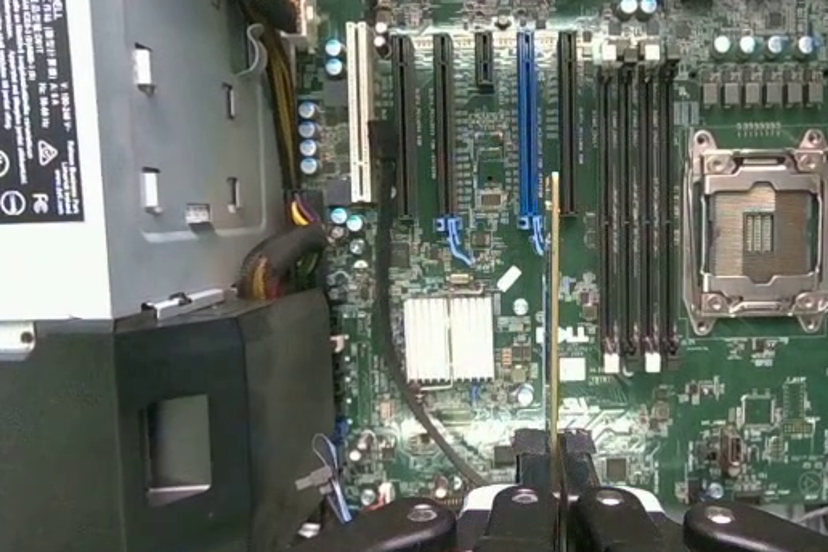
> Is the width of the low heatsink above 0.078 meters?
No
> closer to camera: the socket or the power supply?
The power supply
